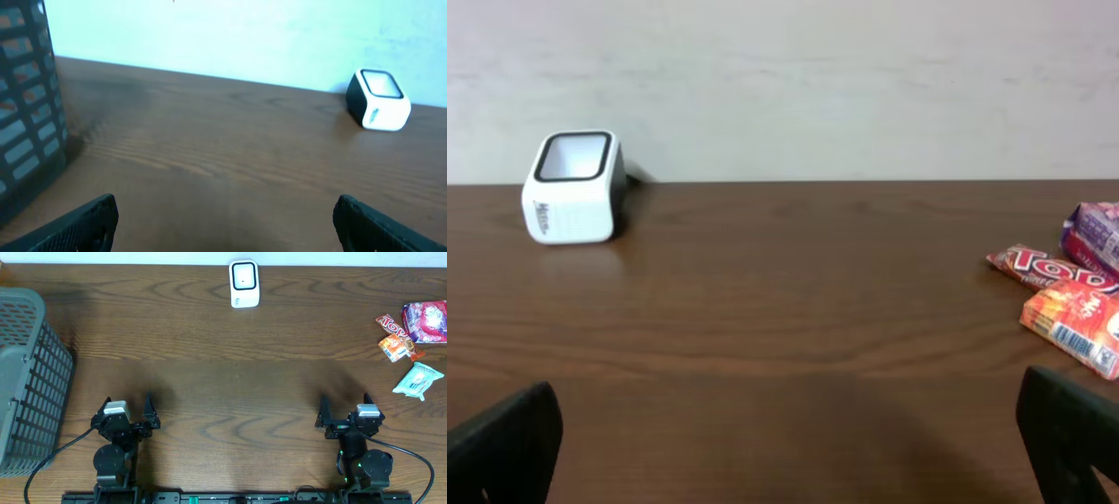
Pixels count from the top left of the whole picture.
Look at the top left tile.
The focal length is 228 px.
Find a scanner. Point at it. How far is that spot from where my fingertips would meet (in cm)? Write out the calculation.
Where the fingertips would meet: pixel (222, 207), depth ≈ 9.5 cm
Scanner: pixel (378, 100), depth ≈ 42.0 cm
Forward = object depth - fingertip depth = 42.0 - 9.5 = 32.5 cm
Right of the fingertips ≈ 28.7 cm
Down from the fingertips ≈ -8.3 cm
Total distance = sqrt(forward^2 + right^2 + down^2) = sqrt(32.5^2 + 28.7^2 + (-8.3)^2) = 44.1 cm
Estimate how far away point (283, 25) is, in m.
0.506
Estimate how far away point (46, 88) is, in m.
0.237
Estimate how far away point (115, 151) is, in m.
0.340
